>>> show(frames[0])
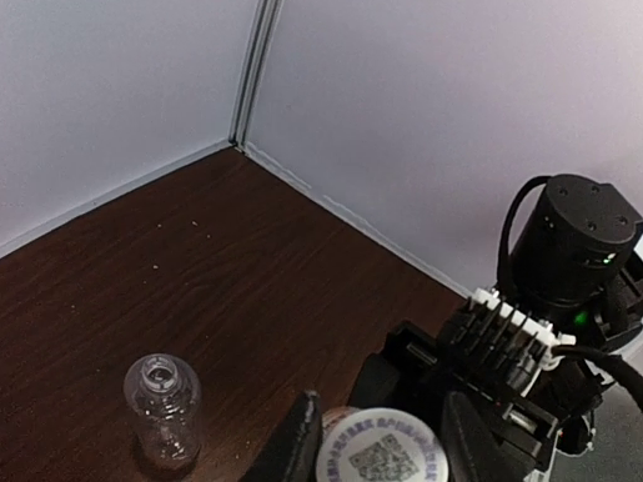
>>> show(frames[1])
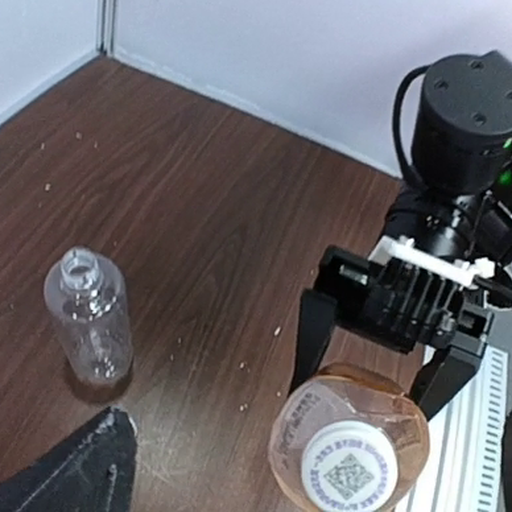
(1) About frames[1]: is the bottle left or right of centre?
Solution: right
